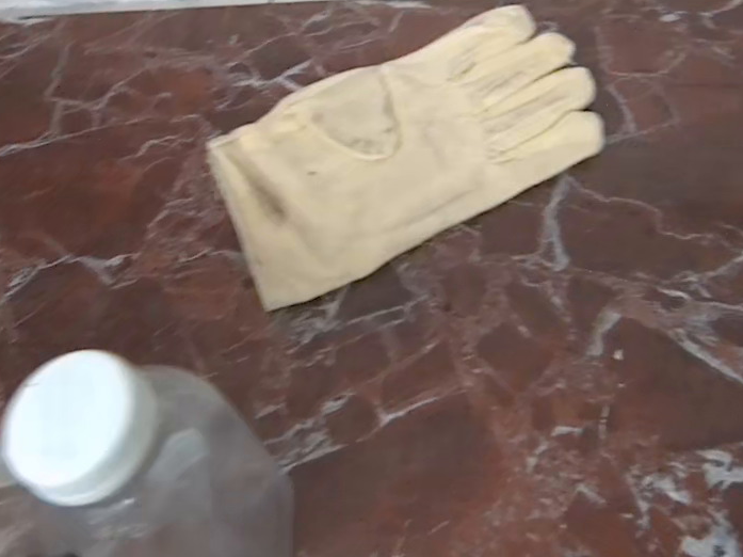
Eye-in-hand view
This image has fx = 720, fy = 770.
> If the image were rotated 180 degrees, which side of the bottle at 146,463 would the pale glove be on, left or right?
Left.
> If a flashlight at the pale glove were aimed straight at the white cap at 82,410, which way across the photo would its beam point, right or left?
Left.
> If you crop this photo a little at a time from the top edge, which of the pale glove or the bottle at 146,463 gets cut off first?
The pale glove.
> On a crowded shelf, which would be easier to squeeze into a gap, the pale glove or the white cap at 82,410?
The white cap.
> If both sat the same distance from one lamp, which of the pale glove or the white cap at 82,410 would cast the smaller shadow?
The white cap.
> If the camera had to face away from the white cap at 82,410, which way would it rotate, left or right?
Right.
